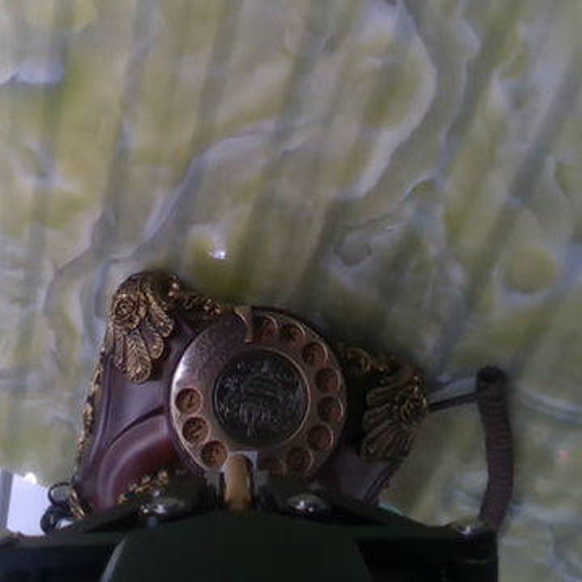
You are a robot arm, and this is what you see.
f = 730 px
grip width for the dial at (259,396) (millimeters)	81
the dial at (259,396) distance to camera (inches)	13
